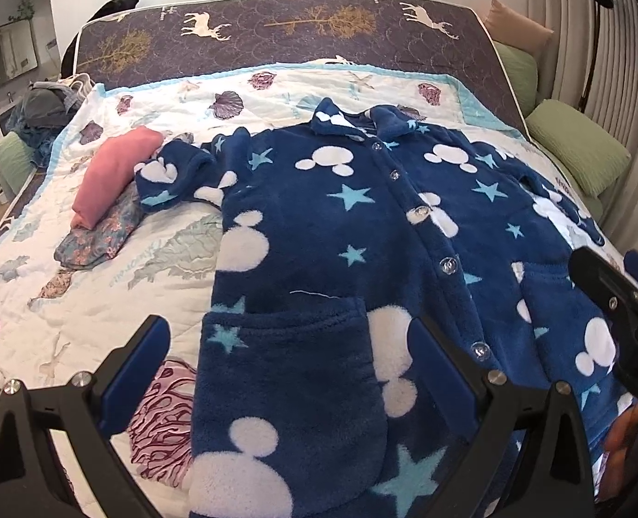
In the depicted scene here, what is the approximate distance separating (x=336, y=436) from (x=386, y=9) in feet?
4.515

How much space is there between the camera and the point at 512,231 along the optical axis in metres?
0.282

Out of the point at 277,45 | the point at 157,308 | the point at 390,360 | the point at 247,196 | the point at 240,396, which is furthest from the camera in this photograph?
the point at 277,45

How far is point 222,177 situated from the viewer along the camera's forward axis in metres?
0.340

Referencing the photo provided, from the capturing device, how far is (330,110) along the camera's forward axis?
0.457 m

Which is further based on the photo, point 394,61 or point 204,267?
point 394,61

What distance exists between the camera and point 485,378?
7.0cm

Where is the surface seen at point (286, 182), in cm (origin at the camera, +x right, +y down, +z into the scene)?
(-4.0, -9.5, 34.5)

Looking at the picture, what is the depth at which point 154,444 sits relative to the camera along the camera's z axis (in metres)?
0.145

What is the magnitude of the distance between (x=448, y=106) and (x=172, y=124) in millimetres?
890

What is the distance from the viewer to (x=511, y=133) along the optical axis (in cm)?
77.8

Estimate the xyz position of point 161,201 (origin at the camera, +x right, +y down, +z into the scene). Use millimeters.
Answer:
(-201, -73, 322)

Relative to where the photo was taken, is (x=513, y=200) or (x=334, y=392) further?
(x=513, y=200)

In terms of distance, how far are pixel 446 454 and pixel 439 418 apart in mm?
26

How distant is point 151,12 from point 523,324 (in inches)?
60.73

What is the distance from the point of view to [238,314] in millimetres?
203

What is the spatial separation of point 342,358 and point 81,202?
17.99 inches

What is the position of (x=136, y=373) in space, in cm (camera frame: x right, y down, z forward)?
(-5.8, 3.9, 7.5)

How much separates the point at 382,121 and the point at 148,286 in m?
0.443

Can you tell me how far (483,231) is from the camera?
0.925 feet

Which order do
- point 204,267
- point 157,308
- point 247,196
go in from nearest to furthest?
point 157,308
point 204,267
point 247,196

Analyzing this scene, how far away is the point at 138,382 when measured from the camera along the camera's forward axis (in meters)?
0.075

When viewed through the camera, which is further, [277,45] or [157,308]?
[277,45]
